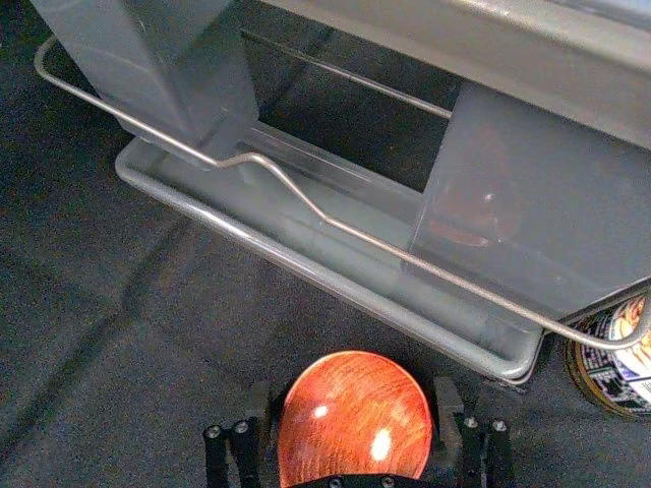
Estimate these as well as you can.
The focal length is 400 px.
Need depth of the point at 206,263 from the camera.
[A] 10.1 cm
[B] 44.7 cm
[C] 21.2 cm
[C]

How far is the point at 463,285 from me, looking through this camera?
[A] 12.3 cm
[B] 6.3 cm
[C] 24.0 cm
[A]

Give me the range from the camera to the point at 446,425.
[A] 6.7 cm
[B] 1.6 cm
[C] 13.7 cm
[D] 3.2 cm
[C]

